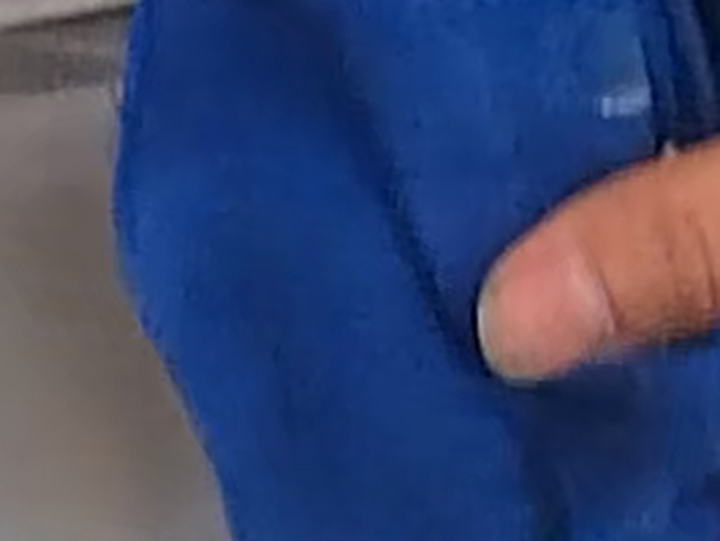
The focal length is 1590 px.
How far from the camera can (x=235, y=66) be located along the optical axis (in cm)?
24.4

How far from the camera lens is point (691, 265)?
0.207 m

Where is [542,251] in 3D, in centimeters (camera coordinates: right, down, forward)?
(2.5, -0.3, 21.4)

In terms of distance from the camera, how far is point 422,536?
0.731ft

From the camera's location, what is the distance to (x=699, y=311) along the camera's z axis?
209 mm

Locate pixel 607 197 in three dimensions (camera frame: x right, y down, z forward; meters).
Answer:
(0.033, -0.010, 0.211)

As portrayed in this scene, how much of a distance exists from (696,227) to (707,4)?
0.056m

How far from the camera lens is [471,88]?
219 millimetres

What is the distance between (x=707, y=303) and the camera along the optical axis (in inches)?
8.21

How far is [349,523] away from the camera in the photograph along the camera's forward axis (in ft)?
0.749

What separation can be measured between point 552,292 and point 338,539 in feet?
0.161

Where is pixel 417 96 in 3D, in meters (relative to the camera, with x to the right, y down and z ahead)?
(0.008, -0.024, 0.221)

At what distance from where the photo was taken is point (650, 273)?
20.9cm

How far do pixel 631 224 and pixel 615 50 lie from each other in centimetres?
3.3

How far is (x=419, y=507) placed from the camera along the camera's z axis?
0.223 metres
